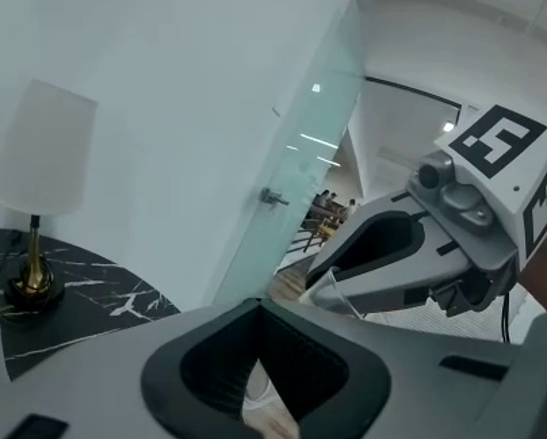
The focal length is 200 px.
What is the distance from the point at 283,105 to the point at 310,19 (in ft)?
1.583

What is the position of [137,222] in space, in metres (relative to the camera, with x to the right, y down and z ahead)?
(-0.461, 0.020, 0.611)

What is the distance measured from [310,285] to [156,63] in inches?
25.00

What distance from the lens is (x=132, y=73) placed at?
374 millimetres

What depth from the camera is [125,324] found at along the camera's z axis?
332 millimetres

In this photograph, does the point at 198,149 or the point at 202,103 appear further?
the point at 198,149

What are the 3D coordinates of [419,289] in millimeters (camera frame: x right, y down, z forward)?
(87, 43, 109)

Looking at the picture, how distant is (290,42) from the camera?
2.405ft

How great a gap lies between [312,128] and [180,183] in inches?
34.95

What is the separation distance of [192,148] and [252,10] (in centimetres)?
56.8

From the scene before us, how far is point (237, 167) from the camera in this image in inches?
34.32

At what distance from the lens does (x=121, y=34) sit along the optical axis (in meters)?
0.294

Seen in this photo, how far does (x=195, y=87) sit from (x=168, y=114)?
12.7 centimetres

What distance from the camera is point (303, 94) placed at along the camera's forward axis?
0.984 meters

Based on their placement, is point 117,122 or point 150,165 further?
point 150,165

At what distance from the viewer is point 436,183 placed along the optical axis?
123mm

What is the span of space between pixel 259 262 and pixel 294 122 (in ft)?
3.000

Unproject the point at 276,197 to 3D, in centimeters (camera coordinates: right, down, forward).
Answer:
(1.8, -11.6, 105.5)

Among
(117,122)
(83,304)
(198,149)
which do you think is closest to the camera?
(83,304)

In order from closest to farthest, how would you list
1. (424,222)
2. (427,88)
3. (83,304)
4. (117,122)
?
(424,222), (83,304), (117,122), (427,88)

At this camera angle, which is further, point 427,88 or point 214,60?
point 427,88

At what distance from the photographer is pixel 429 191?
131 mm

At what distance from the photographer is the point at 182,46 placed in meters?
0.431
